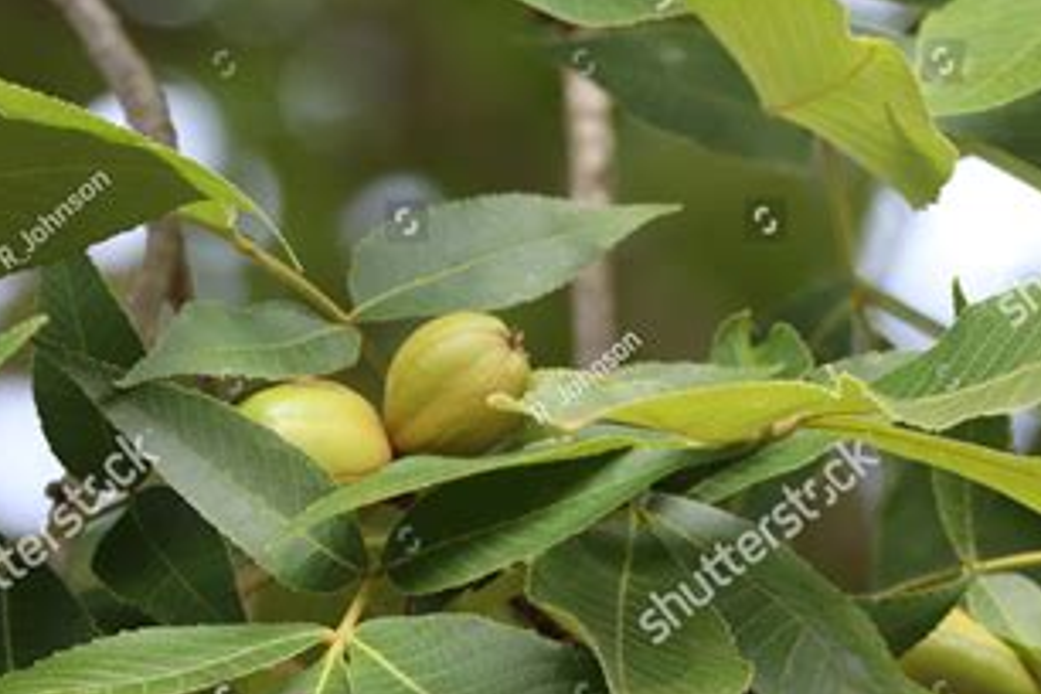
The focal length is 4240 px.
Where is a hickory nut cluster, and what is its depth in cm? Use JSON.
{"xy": [409, 399], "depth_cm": 91.9}
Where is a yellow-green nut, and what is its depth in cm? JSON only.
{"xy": [324, 426], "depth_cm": 90.6}
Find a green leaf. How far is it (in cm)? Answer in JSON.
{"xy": [110, 682], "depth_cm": 82.3}
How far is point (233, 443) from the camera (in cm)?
87.4
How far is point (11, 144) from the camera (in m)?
0.828
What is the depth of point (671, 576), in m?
0.860
